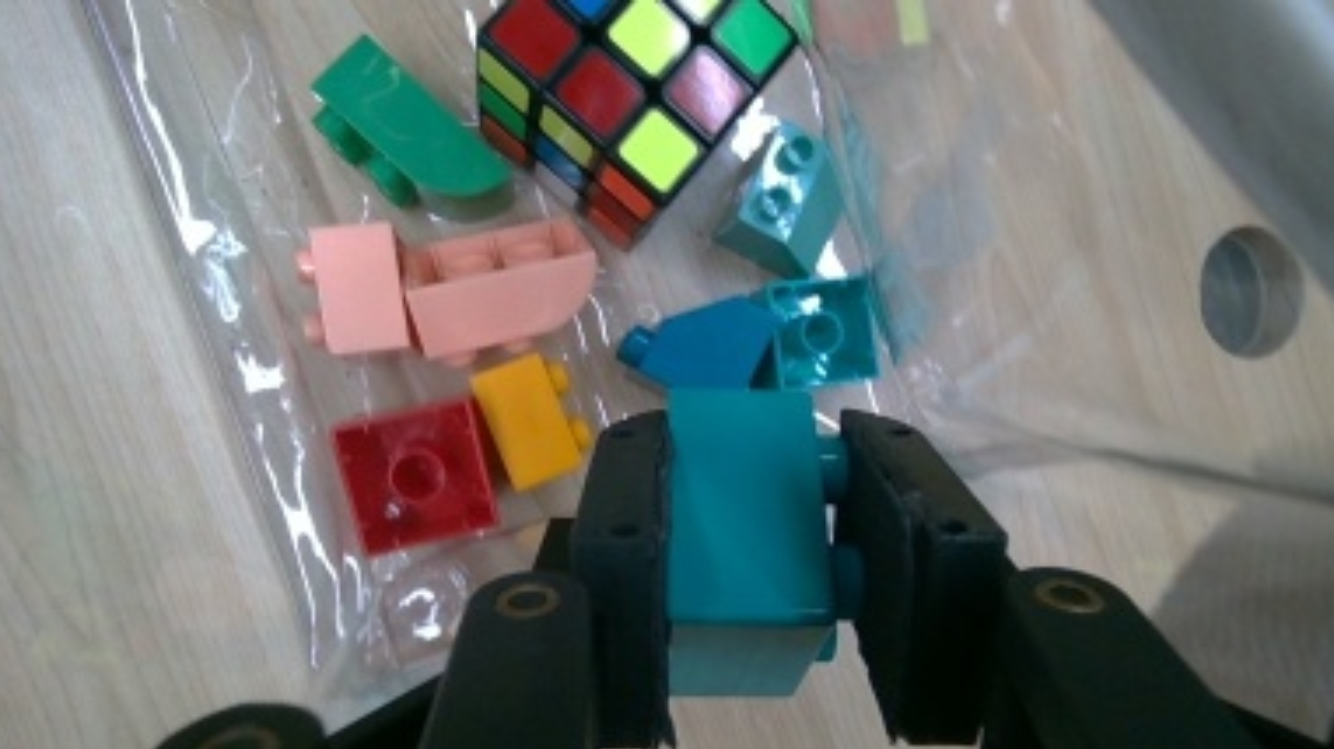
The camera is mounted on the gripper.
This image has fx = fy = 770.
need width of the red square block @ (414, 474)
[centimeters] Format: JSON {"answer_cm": 3.6}
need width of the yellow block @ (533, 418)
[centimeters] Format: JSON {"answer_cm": 2.0}
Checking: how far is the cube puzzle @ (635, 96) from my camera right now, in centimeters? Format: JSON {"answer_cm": 17.3}
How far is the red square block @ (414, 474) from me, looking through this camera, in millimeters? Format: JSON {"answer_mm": 199}
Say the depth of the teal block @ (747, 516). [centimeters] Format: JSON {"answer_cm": 9.6}
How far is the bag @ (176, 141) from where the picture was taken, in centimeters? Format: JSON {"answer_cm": 20.2}
